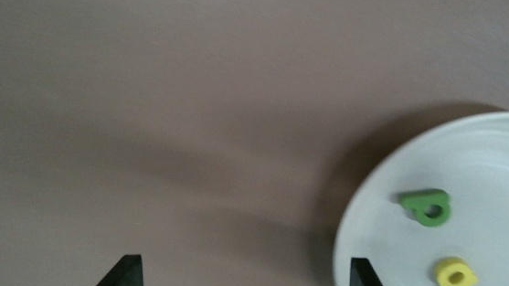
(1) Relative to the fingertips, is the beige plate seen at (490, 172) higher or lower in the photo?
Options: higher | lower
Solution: higher
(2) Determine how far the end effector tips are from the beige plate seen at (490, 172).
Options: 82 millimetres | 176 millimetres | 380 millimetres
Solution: 176 millimetres
